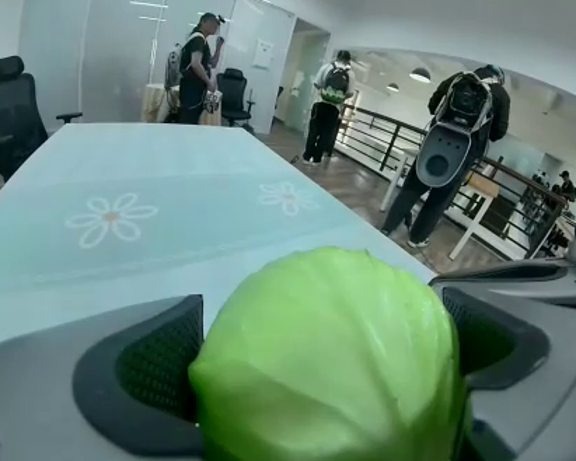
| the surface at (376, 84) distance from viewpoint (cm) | 343 |
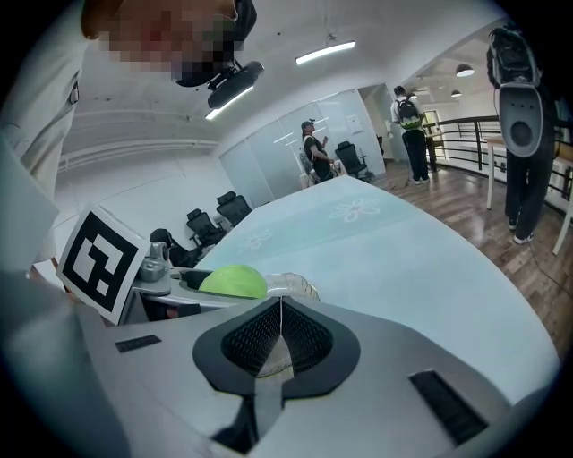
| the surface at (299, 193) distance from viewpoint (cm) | 92 |
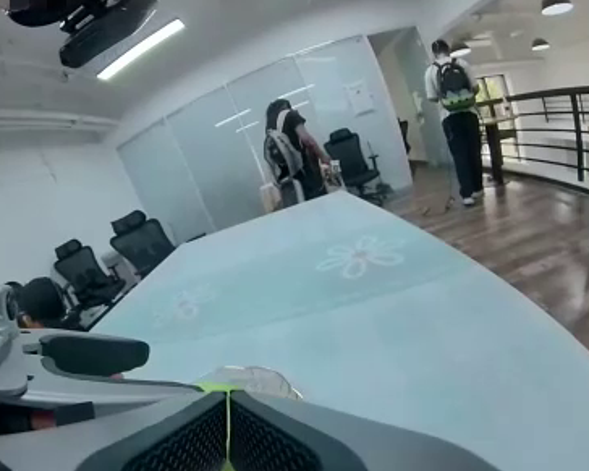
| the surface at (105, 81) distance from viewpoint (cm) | 300 |
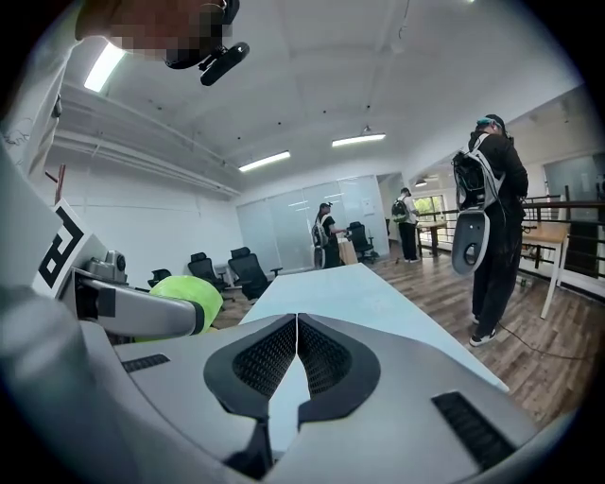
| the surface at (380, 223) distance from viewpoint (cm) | 373 |
